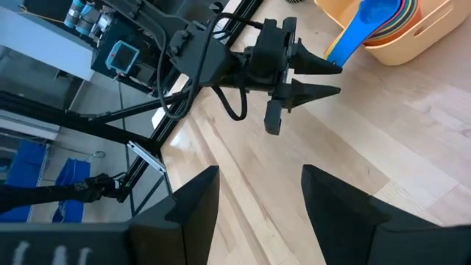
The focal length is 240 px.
What move in the plane perpendicular to the gripper's axis makes the tool tip face the basket at (445, 13) head-on? Use a full sentence.
Answer:
The move is 244 millimetres to the right and 93 millimetres up.
What's the along-axis gap between the gripper tips and the basket at (445, 13)? Tell me briefly.
Answer:
Close to 225 millimetres.
